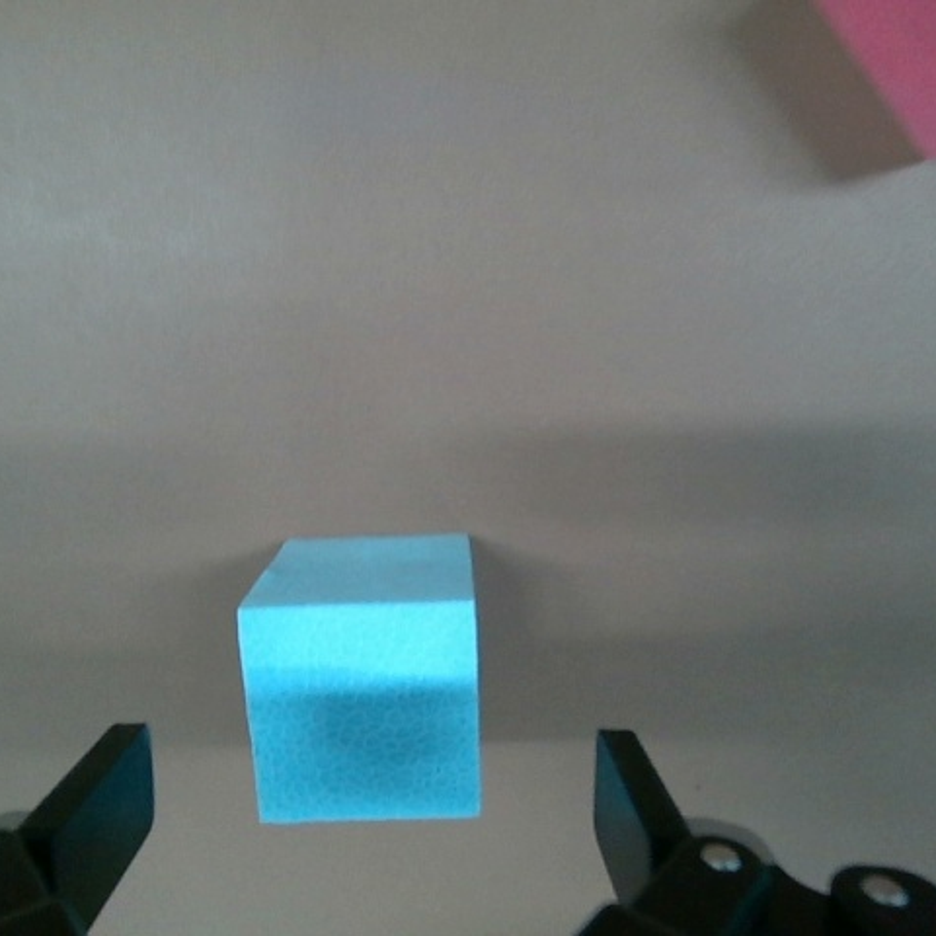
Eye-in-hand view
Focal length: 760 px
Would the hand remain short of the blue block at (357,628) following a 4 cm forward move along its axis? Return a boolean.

False

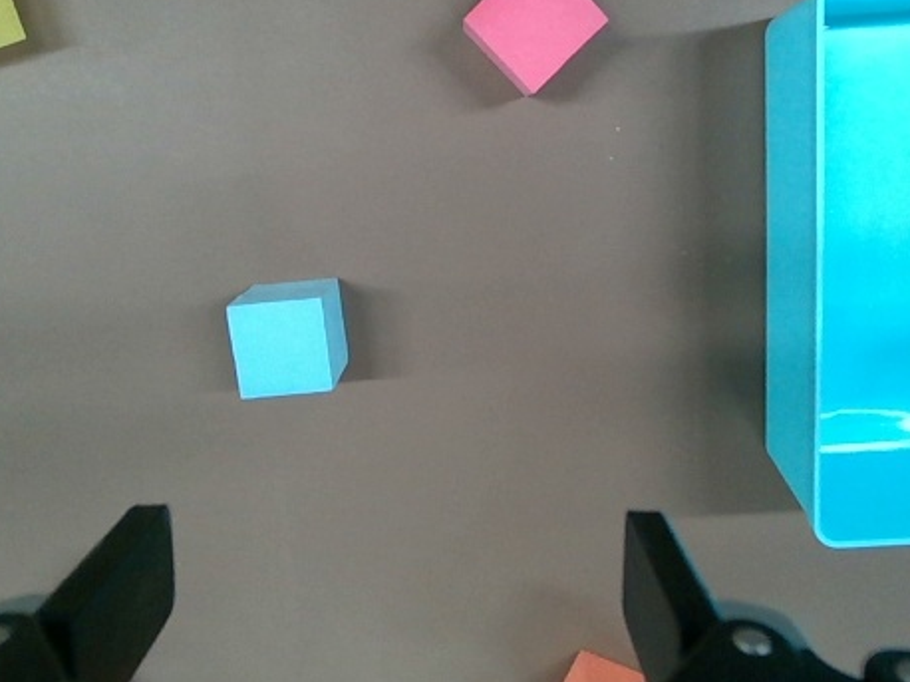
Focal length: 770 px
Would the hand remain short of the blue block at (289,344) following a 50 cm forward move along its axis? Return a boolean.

False

